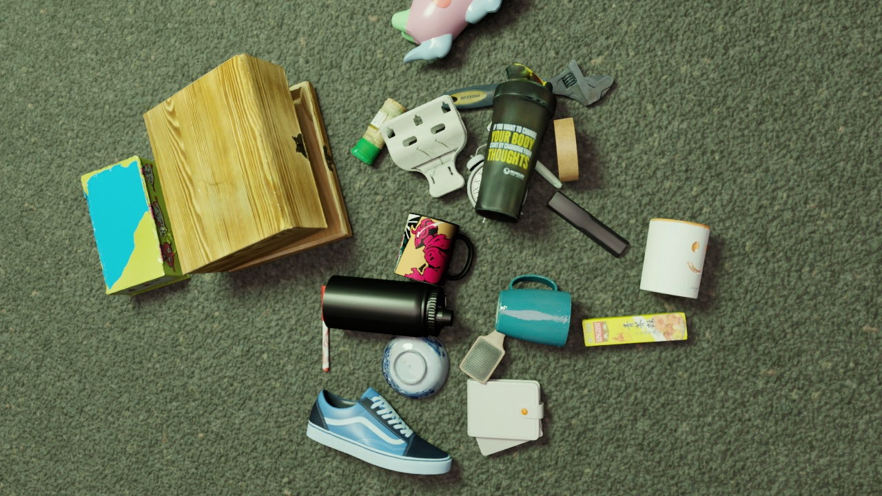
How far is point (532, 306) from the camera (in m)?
0.913
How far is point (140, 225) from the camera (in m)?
1.059
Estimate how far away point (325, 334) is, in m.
1.047
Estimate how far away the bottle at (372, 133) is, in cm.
103.6
